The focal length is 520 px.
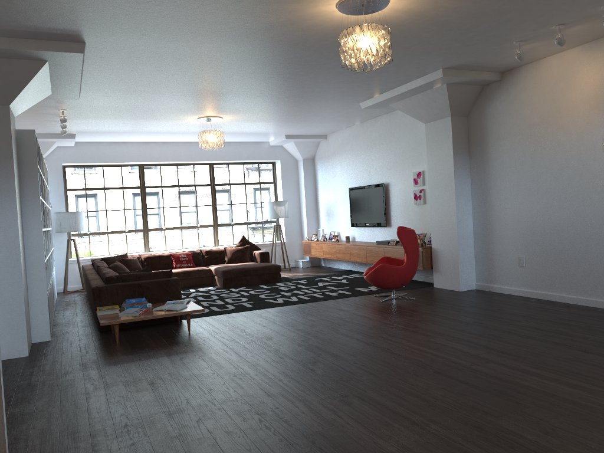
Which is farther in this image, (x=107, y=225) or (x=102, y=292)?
(x=107, y=225)

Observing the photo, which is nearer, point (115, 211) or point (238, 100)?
point (238, 100)

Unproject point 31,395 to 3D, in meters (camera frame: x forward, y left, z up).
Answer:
(4.06, 2.10, -1.31)

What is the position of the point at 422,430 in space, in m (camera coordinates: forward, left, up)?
(2.99, -0.69, -1.17)

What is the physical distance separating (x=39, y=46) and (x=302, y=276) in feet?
22.0

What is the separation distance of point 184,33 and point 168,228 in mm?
7341

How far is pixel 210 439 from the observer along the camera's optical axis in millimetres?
3056

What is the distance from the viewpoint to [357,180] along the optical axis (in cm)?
1067

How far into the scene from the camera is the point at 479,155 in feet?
24.6

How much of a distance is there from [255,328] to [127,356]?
4.81 ft

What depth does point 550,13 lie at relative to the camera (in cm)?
485

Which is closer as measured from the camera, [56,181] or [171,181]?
[56,181]

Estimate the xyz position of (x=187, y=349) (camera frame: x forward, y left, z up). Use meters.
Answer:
(5.20, 1.14, -1.22)

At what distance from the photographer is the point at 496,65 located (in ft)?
21.6

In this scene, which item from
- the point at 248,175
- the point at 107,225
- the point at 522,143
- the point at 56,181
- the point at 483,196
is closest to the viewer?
the point at 522,143

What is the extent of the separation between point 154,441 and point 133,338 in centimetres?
293

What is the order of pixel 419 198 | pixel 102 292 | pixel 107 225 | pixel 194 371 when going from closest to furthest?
pixel 194 371
pixel 102 292
pixel 419 198
pixel 107 225

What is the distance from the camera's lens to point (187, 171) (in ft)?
38.9

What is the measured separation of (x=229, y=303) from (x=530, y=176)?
14.8ft

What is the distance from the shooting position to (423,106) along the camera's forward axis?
25.4ft

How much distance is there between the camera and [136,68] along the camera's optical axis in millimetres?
5772

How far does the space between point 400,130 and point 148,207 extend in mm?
5729

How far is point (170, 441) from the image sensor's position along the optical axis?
10.0 ft
